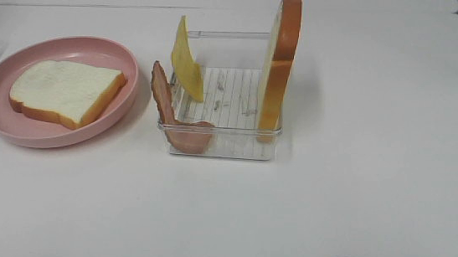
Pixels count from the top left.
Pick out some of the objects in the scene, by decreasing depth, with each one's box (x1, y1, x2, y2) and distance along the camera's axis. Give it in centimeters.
1. clear plastic tray: [158, 31, 281, 161]; 58.4 cm
2. yellow cheese slice: [172, 16, 203, 102]; 53.6 cm
3. white bread slice: [9, 60, 126, 129]; 52.5 cm
4. brown bacon strip: [151, 61, 214, 154]; 46.5 cm
5. white bread slice: [258, 0, 301, 130]; 39.8 cm

